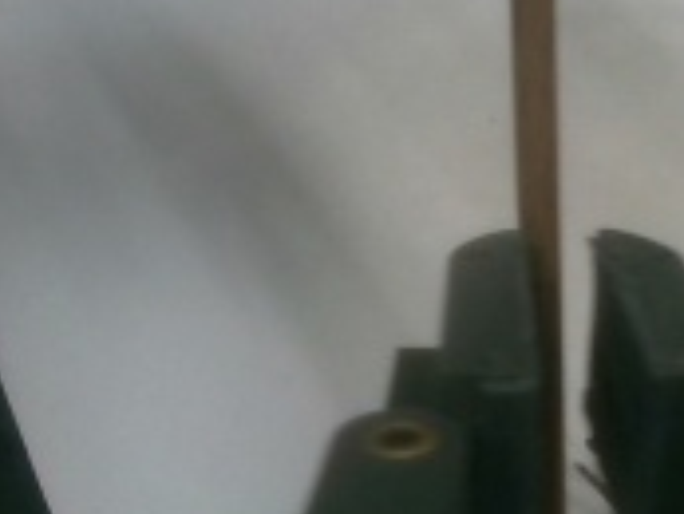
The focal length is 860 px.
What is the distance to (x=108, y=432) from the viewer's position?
0.648 feet

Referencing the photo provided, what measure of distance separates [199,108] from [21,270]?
0.06 metres

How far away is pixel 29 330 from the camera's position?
0.708 ft

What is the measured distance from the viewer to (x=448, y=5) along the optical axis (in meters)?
0.25

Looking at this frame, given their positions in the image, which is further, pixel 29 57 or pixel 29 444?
pixel 29 57

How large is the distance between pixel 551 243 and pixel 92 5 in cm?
22.2

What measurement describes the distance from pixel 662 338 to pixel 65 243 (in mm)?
182

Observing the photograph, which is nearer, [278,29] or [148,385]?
[148,385]

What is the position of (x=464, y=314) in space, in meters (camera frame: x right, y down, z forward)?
(0.012, 0.006, 0.083)

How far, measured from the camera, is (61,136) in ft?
0.82

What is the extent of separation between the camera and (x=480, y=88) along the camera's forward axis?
23.2cm

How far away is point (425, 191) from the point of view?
0.22 m

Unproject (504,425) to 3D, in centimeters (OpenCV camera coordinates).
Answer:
(1.4, 1.4, 7.1)

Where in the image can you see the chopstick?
(535,164)

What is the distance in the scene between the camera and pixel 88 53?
265 millimetres

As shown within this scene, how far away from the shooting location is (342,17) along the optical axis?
256mm

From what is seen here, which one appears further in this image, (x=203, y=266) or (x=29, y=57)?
(x=29, y=57)
